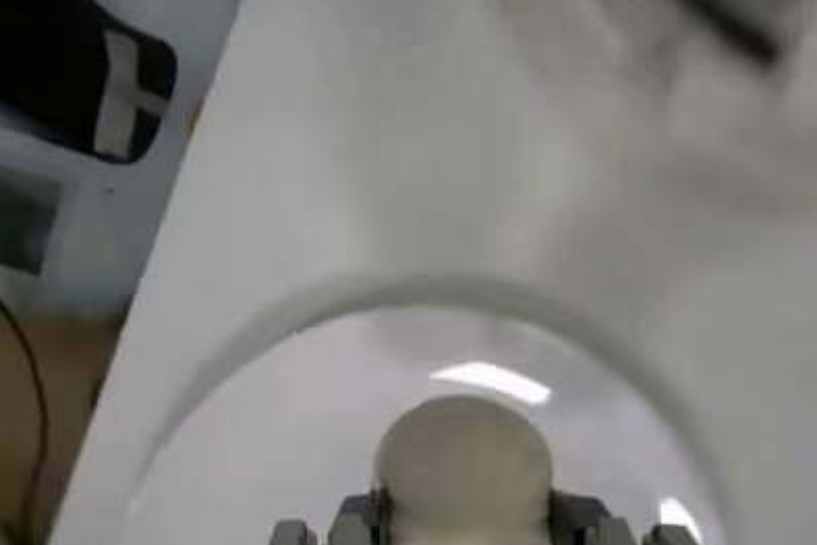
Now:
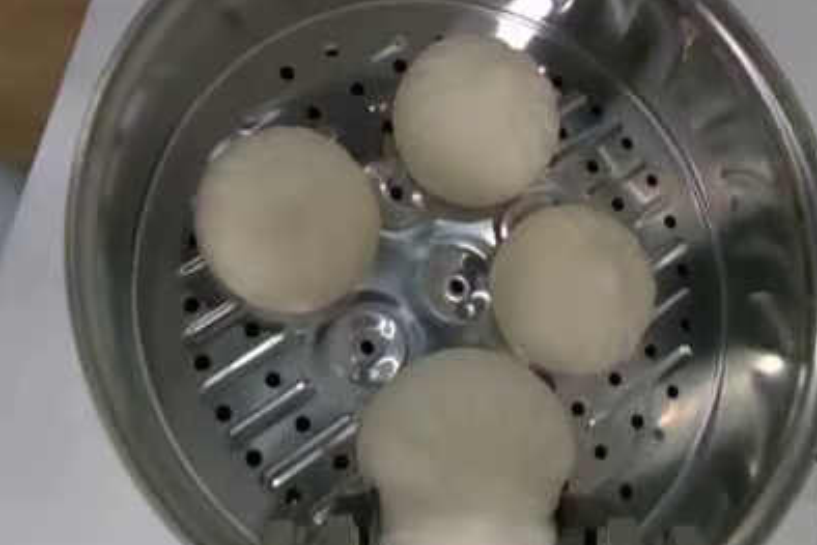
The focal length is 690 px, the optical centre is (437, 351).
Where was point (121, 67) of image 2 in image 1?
out of view
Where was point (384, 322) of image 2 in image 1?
out of view
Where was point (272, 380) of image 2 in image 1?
out of view
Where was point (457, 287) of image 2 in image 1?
out of view
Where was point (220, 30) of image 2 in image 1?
out of view
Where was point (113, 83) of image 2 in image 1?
out of view
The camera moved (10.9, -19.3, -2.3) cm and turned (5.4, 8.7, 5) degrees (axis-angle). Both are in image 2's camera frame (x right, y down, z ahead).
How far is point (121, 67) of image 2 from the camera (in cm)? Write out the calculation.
In image 1: out of view, so can't triangulate
Depth ~ 22.9 cm
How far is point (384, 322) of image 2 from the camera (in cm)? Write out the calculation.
In image 1: out of view, so can't triangulate
Depth ~ 31.0 cm
